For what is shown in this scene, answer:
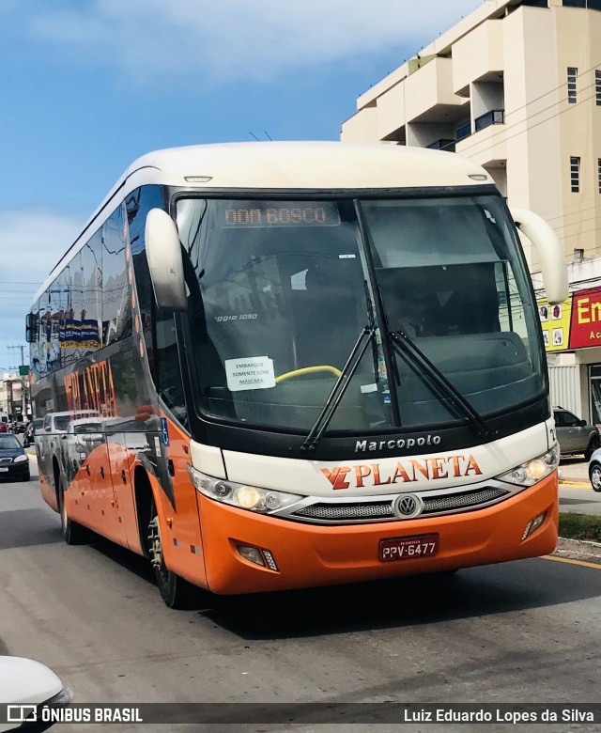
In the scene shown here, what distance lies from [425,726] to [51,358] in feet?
36.6

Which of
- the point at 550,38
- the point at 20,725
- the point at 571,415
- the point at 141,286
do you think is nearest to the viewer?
the point at 20,725

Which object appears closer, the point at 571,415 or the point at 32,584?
the point at 32,584

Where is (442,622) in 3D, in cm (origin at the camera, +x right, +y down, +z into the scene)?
(101, 182, 788)

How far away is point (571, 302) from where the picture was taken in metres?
31.6

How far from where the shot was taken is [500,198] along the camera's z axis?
849 centimetres

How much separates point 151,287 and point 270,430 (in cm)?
188

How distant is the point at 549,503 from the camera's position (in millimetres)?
7938

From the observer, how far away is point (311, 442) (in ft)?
23.7

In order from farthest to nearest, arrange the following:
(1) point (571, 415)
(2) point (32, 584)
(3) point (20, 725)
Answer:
1. (1) point (571, 415)
2. (2) point (32, 584)
3. (3) point (20, 725)

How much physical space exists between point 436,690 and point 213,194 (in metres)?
3.78

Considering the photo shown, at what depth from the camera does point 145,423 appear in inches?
356

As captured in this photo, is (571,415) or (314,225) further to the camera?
(571,415)

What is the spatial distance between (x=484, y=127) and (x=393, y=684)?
135 ft

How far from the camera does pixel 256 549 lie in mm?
7250

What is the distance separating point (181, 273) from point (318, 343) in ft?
3.42

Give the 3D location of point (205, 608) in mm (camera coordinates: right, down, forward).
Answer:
(-775, 1967, 9008)

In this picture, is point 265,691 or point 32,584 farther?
point 32,584

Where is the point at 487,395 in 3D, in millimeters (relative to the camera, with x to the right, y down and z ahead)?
(1301, 199, 7691)

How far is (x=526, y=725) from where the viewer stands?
5270 mm

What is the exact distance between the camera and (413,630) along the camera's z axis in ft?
25.1

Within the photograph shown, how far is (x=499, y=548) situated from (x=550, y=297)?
2024 mm

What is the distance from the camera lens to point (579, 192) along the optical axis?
4347 cm
